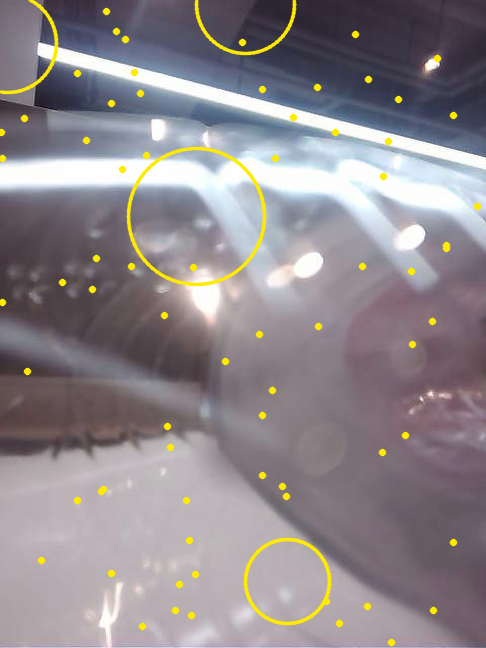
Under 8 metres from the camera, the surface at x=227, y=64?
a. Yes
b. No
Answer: a
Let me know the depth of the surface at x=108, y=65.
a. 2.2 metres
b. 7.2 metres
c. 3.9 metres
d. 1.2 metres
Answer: c
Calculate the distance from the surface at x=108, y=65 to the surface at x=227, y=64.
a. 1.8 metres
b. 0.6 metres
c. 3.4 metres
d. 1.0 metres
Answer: d
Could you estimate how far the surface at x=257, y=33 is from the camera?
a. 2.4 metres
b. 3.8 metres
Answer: b
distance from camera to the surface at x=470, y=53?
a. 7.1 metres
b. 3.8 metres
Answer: b
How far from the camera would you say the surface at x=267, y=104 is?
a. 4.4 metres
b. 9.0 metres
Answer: a
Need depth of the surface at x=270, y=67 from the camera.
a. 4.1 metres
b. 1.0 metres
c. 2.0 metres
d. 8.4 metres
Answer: a
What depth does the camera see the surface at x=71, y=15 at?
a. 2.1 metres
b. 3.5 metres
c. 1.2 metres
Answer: b
